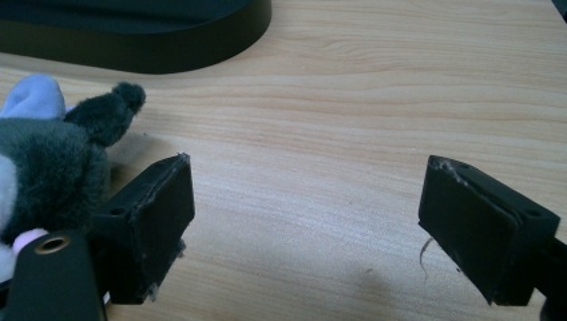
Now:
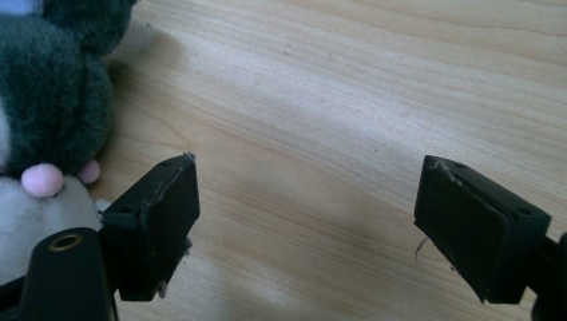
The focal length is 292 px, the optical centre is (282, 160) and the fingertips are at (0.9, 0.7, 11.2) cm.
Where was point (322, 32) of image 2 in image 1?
[287, 122]
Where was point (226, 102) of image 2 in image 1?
[208, 181]
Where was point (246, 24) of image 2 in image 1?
[225, 125]
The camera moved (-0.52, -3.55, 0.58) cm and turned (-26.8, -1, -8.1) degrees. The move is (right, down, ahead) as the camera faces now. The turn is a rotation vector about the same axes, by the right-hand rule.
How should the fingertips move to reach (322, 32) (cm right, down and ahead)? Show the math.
In image 1: (287, 122)
Lens distortion: small
With the camera's turn undone = (287, 122) rotated by (26.8, 1, 8.1) degrees = (311, -36)
Disparity in y = -36 - 32 = -68 px
Pixels from centre = -36 - 160 = -196 px
Depth = (focal length · move down - pixels from centre · move ahead) / disparity = (292 · (-3.55) - (-196) · 0.58) / (-68) = (-1036.6 - (-113.68)) / (-68) = -922.92 / (-68) = 13.6 cm
Right of the camera = (x - centre x) · depth / focal length = (322 - 282) · 13.6 / 292 = 1.9 cm
Down from the camera = (y - centre y) · depth / focal length = (32 - 160) · 13.6 / 292 = -6.0 cm
Offset = (right, down, depth) - fingertips = (1.9, -6.0, 13.6) - (0.9, 0.7, 11.2) = (1.0, -6.7, 2.4) cm
Would the fingertips close on that exact spot? no
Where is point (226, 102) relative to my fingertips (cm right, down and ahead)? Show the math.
In image 1: (208, 181)
Lens distortion: small
With the camera's turn undone = (208, 181) rotated by (26.8, 1, 8.1) degrees = (215, 27)
Disparity in y = 27 - 102 = -75 px
Pixels from centre = 27 - 160 = -133 px
Depth = (focal length · move down - pixels from centre · move ahead) / disparity = (292 · (-3.55) - (-133) · 0.58) / (-75) = (-1036.6 - (-77.14)) / (-75) = -959.46 / (-75) = 12.8 cm
Right of the camera = (x - centre x) · depth / focal length = (226 - 282) · 12.8 / 292 = -2.5 cm
Down from the camera = (y - centre y) · depth / focal length = (102 - 160) · 12.8 / 292 = -2.5 cm
Offset = (right, down, depth) - fingertips = (-2.5, -2.5, 12.8) - (0.9, 0.7, 11.2) = (-3.4, -3.2, 1.6) cm
Would the fingertips close on that exact spot? no
